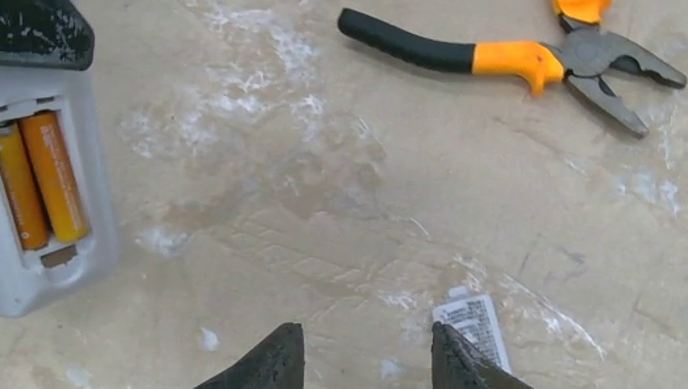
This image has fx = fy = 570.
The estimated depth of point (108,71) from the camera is 28 centimetres.
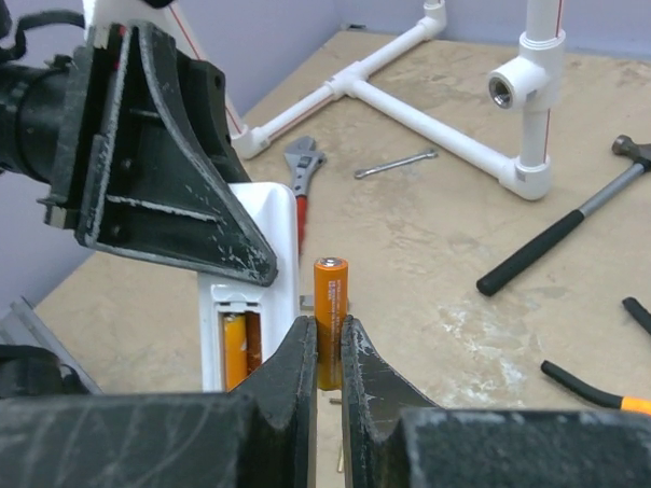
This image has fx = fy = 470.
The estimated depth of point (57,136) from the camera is 22 centimetres.
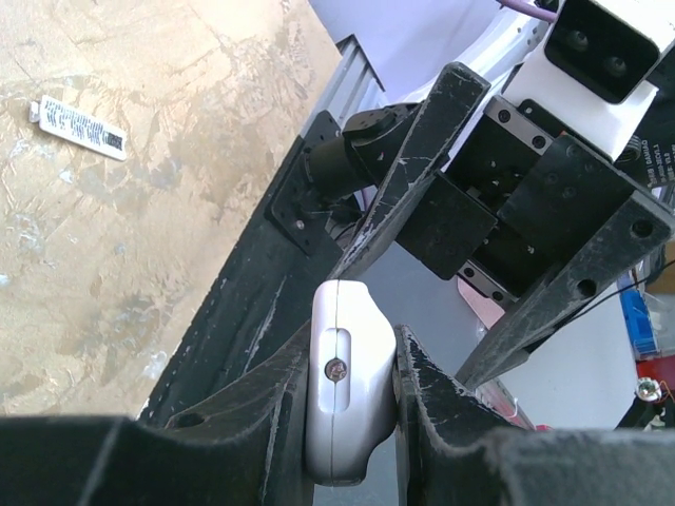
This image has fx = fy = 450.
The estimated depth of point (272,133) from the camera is 48 centimetres.
